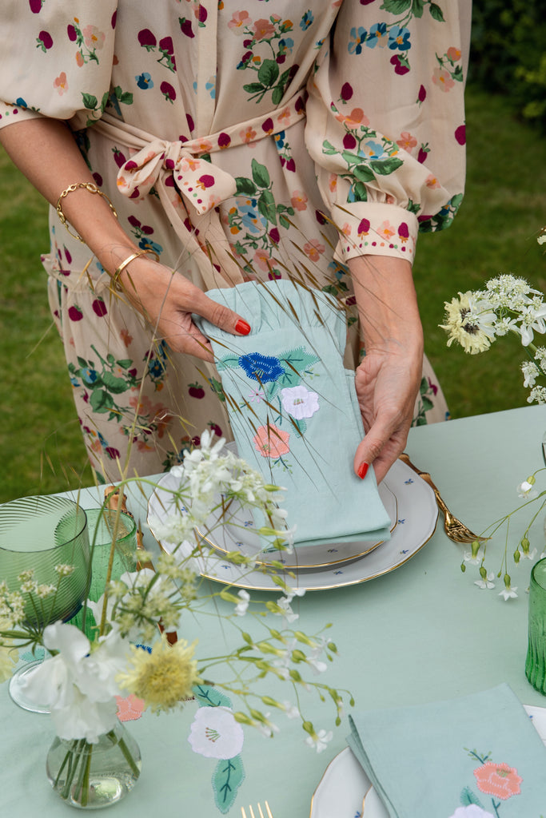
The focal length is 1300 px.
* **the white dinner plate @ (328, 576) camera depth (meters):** 1.16
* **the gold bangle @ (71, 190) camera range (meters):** 1.34
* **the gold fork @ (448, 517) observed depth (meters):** 1.25
